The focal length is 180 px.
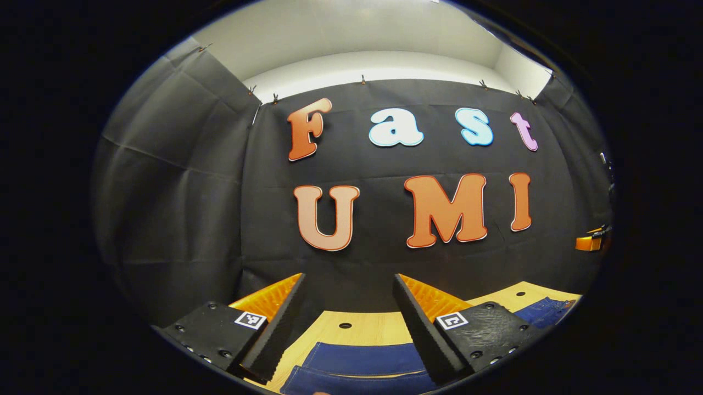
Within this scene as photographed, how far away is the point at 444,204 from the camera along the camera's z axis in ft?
2.10

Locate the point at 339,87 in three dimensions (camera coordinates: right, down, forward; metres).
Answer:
(-0.065, -0.729, 0.805)

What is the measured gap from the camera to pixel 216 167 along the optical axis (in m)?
0.70

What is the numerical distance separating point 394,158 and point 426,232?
1.221 feet

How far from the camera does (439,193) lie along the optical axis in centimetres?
64.8

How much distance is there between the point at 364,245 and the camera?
71.9cm

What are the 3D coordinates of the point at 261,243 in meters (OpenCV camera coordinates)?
(-0.458, 0.250, 0.793)

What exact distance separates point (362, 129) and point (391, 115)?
0.549 feet

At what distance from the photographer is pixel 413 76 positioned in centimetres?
79.5

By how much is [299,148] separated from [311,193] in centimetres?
26.9

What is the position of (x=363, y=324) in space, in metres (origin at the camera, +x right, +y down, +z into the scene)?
(0.060, 0.671, 0.638)

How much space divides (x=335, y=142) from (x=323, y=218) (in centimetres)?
40.4

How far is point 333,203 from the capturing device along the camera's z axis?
76.1cm

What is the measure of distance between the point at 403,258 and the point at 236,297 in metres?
0.91

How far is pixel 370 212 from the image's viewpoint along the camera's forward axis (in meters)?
0.72

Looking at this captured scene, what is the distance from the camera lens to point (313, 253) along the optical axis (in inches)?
30.52

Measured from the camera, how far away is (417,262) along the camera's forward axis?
2.215 ft

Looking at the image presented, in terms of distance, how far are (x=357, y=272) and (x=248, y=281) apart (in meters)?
0.62
